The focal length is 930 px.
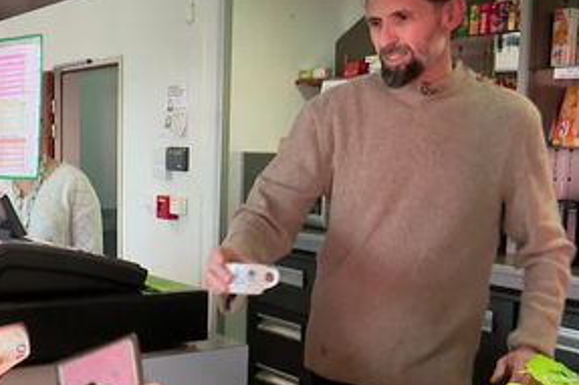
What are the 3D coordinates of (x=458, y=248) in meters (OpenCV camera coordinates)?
(0.33, 0.11, 1.84)

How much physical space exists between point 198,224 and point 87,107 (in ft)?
6.01

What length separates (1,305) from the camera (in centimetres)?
193

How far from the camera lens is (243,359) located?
7.62 ft

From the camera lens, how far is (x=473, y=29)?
4.35m

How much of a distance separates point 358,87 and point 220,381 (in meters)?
0.83

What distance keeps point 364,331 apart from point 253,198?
373 millimetres

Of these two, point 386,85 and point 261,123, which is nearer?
point 386,85

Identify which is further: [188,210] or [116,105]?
[116,105]

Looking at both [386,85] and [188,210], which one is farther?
[188,210]

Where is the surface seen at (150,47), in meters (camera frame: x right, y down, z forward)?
(-0.78, -0.80, 5.18)

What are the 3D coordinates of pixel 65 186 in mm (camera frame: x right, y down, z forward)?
(-956, -27, 3911)

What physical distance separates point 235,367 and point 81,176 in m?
1.89

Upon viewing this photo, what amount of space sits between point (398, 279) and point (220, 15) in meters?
3.10

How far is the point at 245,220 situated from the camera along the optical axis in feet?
6.37

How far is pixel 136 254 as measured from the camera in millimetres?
5522

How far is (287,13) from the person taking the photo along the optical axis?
16.6 feet

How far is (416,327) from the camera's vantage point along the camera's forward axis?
1823 mm

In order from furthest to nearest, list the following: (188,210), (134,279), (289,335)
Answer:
1. (188,210)
2. (289,335)
3. (134,279)

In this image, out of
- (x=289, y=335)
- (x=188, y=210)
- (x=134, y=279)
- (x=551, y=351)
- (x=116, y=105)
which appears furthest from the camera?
(x=116, y=105)

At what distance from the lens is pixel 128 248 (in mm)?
5610

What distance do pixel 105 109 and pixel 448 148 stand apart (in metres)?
4.47

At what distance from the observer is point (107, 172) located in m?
6.19
